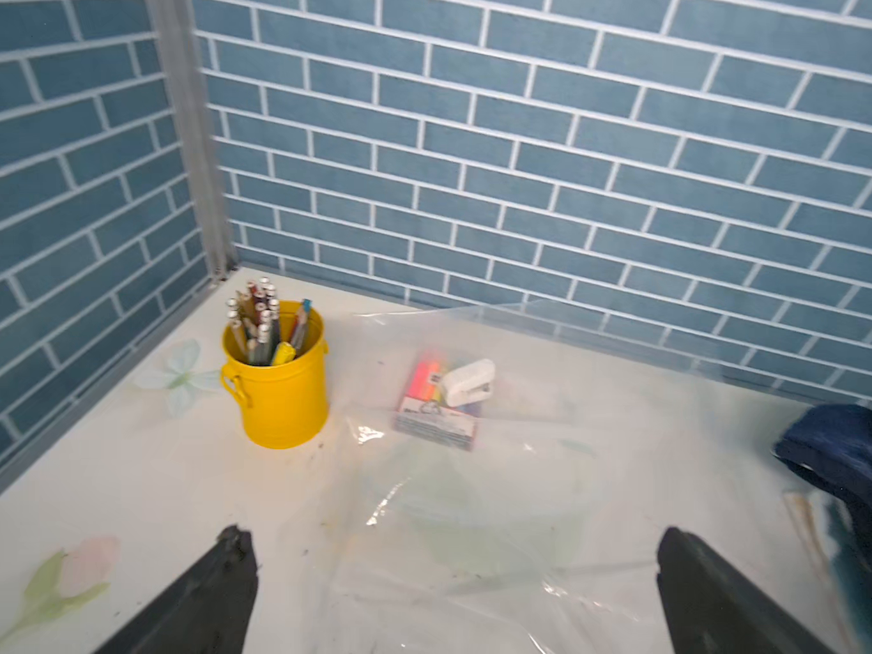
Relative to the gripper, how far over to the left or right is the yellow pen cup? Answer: Left by 167 millimeters.
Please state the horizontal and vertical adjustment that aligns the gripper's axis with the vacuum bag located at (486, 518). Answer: Right by 29 millimeters, then down by 286 millimeters.
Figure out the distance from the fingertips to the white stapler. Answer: 443 millimeters.
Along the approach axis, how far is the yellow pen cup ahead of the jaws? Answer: 258 millimeters.
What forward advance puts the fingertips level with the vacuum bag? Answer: 221 millimeters.
